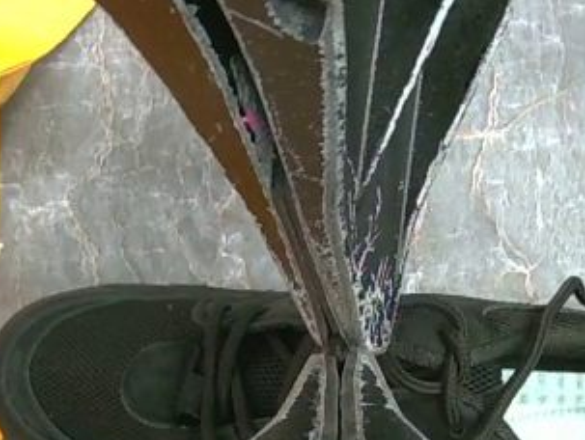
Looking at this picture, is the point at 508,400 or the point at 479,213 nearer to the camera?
the point at 508,400

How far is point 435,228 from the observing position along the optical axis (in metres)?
0.338

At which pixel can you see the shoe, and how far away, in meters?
(109, 381), 0.247 meters

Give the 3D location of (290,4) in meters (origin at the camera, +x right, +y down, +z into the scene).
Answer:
(0.000, -0.027, 0.098)

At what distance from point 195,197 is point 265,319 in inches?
5.12

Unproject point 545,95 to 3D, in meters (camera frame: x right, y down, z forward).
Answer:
(0.123, -0.060, 0.364)

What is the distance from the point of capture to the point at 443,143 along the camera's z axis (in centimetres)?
15.5

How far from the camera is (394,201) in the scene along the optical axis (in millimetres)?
148

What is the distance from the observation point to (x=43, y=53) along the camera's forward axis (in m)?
0.375

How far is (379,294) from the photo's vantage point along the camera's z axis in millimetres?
148

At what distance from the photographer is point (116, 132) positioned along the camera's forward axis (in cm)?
36.9

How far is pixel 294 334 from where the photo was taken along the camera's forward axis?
228 mm

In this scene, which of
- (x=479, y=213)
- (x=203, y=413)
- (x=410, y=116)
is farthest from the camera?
(x=479, y=213)

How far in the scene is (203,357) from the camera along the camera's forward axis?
23.7cm

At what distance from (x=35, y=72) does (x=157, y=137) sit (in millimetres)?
73

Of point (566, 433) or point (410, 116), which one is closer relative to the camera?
point (410, 116)

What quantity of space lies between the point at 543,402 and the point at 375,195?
156 millimetres

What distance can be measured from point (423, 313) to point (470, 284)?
4.86 inches
